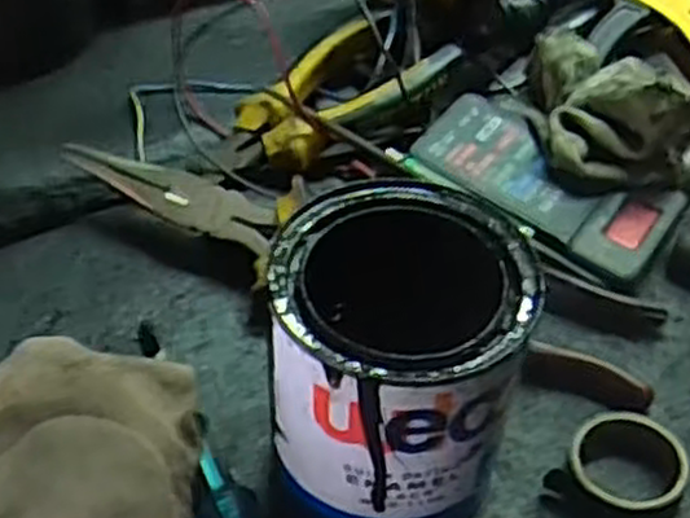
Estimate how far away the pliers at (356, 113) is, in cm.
45.9
